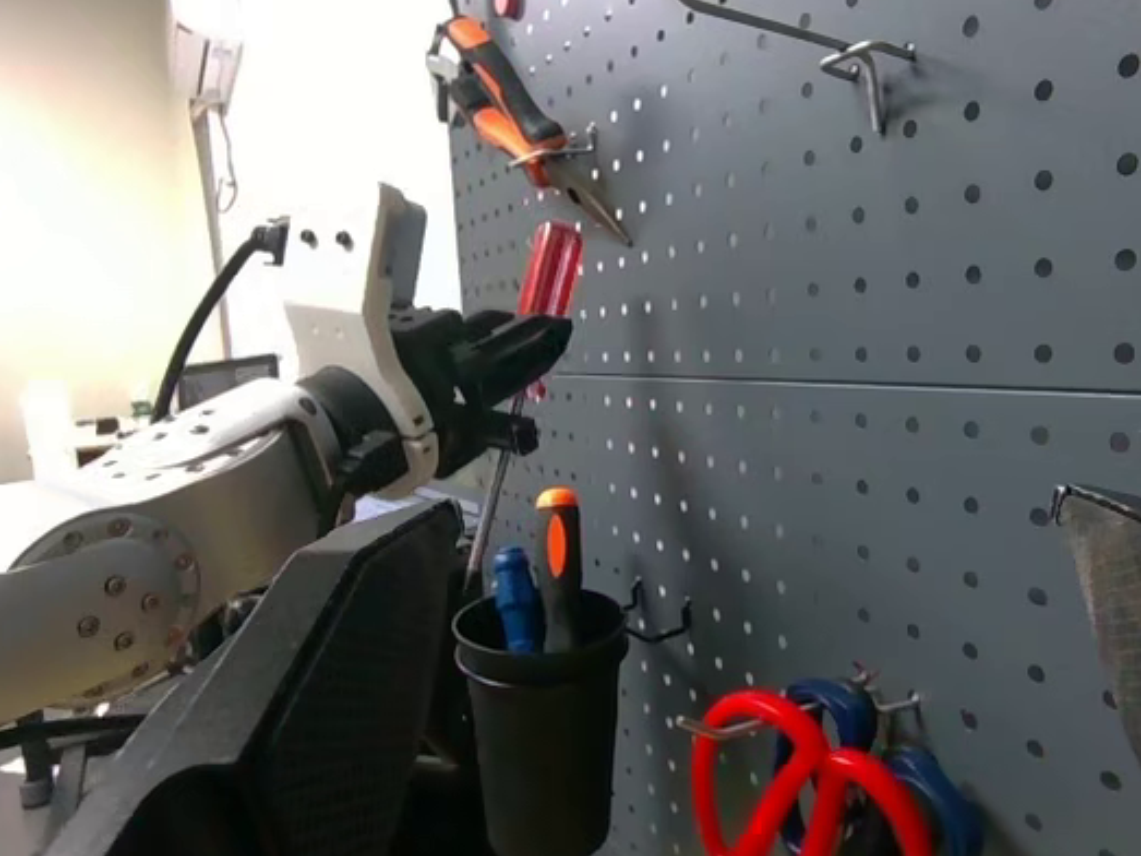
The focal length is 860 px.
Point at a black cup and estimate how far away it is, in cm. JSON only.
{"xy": [535, 745], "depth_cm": 40.8}
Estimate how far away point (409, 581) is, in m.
0.087
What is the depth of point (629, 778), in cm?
50.6
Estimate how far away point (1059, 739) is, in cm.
25.1
